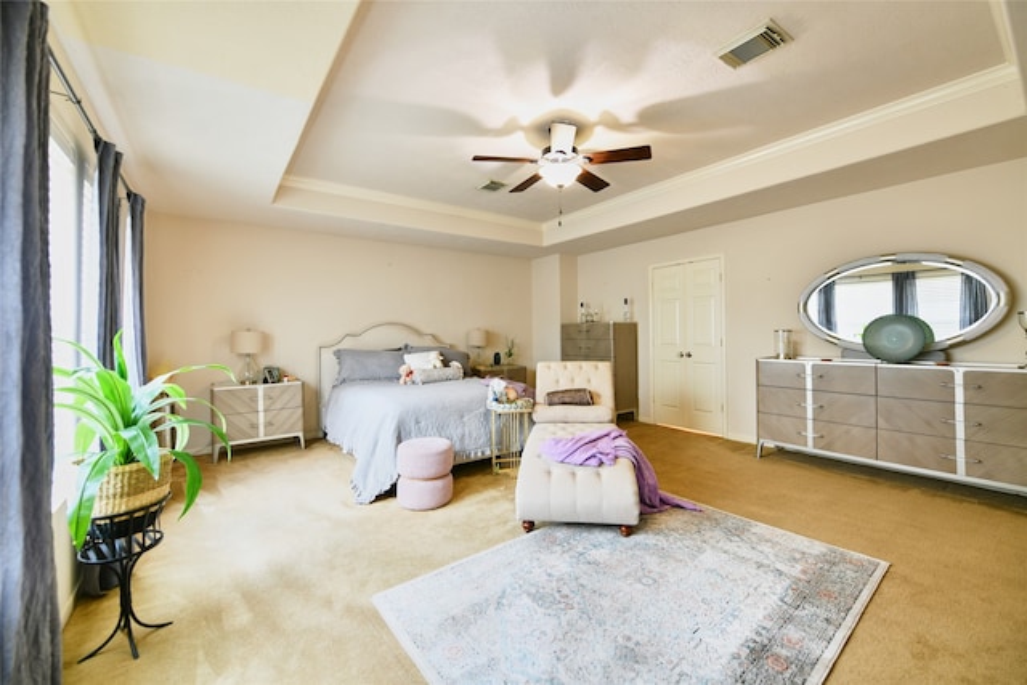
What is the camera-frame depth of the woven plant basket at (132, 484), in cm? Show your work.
Edge pixels: (92, 516), (170, 454)
True size parallel to the image plane ≈ 39.4 cm
Apparent size = √((170 - 92)² + (516 - 454)²) = 100 px
Focal length ≈ 430 px
Depth = focal length × true size / apparent size = 430 × 39.4 / 100 = 169.4 cm
